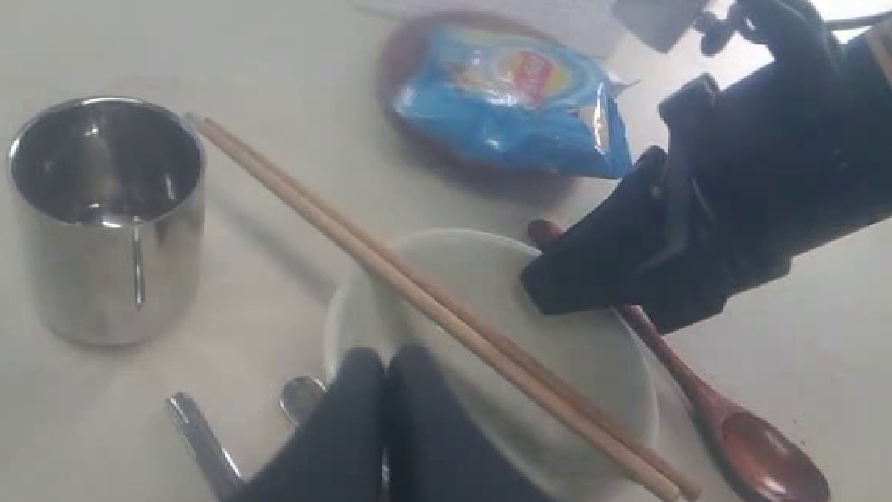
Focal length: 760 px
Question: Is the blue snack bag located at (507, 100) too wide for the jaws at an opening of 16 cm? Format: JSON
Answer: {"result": false}

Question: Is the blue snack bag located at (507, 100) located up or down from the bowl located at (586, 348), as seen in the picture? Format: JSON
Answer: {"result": "up"}

